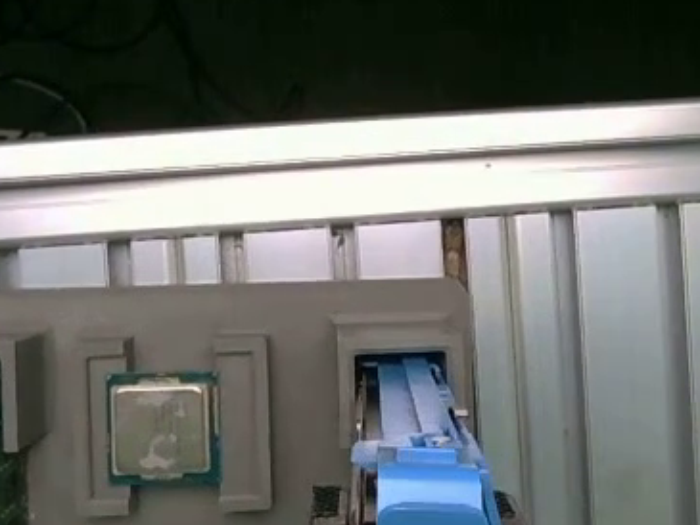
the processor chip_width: 3 centimeters
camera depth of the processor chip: 25 centimeters
